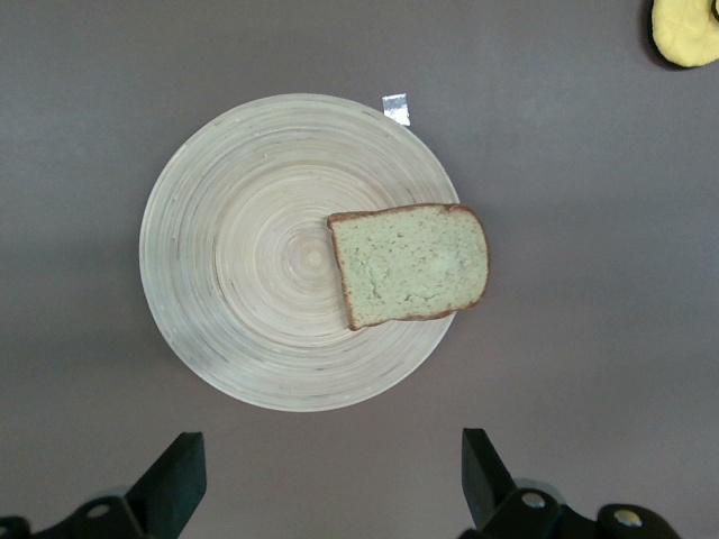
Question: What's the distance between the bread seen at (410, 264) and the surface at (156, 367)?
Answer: Approximately 28.0 cm

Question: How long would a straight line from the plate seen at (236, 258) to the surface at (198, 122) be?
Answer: Approximately 13.0 cm

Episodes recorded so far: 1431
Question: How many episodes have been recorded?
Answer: So far, 1431 episodes have been recorded.

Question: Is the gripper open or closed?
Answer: The gripper is open.

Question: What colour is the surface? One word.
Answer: Grey

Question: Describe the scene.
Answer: A slice of bread rests on a round, pale plate with a swirling ring pattern, hanging slightly over its right edge. The plate sits on a plain grey surface, with a small shiny silver piece by its rim and a yellow object partly visible in the top right corner. Two black gripper fingers show at the bottom.

